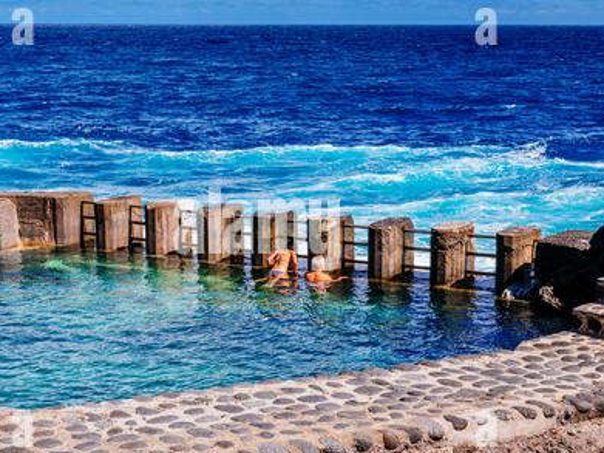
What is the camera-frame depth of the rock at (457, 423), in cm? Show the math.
Opposite edges: (443, 417), (468, 424)
True size across the view: about 24.5 cm
Apparent size = sqrt((468 - 443)^2 + (424 - 417)^2) = 26 px
Focal length: about 1090 px
Depth = focal length * true size / apparent size = 1090 * 24.5 / 26 = 1027.1 cm
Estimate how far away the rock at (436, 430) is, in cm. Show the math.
Opposite edges: (434, 420), (434, 440)
True size across the view: about 19.3 cm
Apparent size = 440 - 420 = 20 px
Depth = focal length * true size / apparent size = 1090 * 19.3 / 20 = 1051.8 cm
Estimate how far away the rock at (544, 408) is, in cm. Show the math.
Opposite edges: (530, 400), (553, 416)
True size across the view: about 28.5 cm
Apparent size = sqrt((553 - 530)^2 + (416 - 400)^2) = 28 px
Depth = focal length * true size / apparent size = 1090 * 28.5 / 28 = 1109.5 cm
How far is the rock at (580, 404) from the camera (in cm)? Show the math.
Opposite edges: (567, 396), (591, 411)
True size across the view: about 29.2 cm
Apparent size = sqrt((591 - 567)^2 + (411 - 396)^2) = 28 px
Depth = focal length * true size / apparent size = 1090 * 29.2 / 28 = 1136.7 cm
